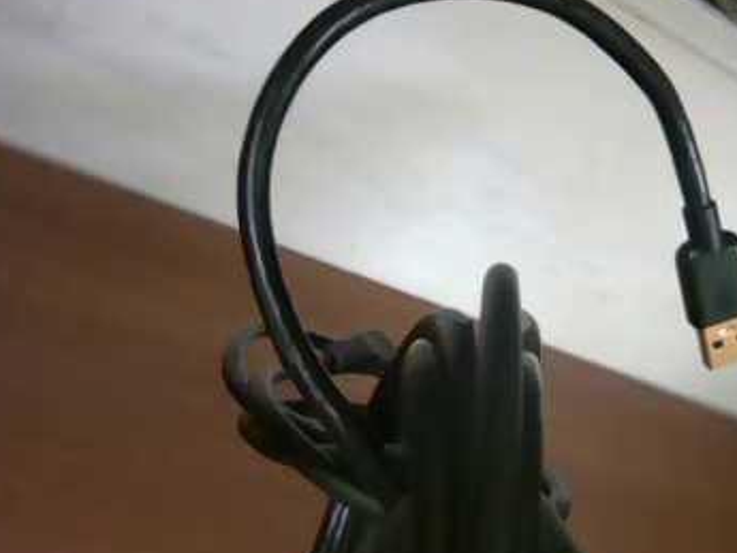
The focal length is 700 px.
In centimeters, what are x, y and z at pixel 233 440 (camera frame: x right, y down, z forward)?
(-10.0, 12.6, 55.6)

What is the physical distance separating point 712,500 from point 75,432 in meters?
0.645

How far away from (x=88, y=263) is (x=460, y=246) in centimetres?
33.1

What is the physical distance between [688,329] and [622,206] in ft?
0.696

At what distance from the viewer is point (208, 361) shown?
595 mm

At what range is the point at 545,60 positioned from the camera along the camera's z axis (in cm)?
55.4

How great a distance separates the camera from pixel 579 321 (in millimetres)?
760

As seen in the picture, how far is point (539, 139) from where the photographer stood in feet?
1.986

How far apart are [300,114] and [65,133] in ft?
0.672

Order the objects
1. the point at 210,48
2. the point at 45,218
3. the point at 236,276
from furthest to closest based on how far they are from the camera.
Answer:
the point at 236,276, the point at 45,218, the point at 210,48

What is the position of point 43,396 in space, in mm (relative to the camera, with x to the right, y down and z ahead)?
(-221, 83, 523)

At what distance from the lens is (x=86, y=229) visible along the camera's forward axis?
25.01 inches

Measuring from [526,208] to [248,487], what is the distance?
35.1 cm

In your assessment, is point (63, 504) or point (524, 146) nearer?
point (63, 504)

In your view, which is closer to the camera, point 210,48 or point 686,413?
point 210,48

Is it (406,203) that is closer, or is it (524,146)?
(524,146)

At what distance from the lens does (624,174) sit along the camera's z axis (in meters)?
0.621

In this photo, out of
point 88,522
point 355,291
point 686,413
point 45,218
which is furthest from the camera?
point 686,413

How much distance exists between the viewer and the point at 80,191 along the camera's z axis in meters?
0.661

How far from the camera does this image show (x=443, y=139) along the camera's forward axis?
2.020 ft

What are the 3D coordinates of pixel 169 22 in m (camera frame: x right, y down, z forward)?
(-0.149, -0.196, 0.569)

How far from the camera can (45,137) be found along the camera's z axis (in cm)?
65.3

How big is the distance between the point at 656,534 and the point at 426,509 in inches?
27.23
